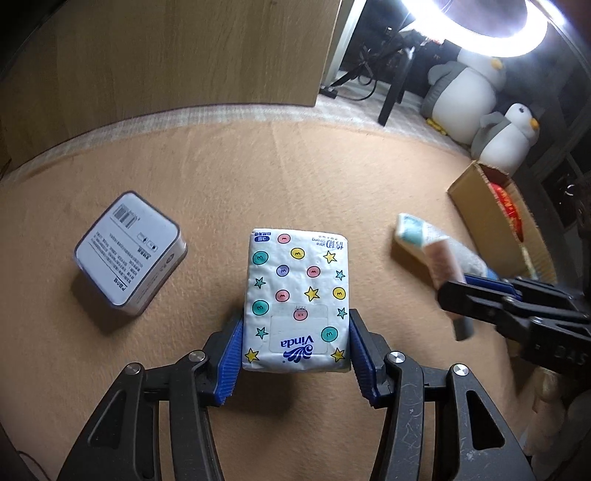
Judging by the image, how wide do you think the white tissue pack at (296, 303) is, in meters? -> 0.049
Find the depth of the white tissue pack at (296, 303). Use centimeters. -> 10.5
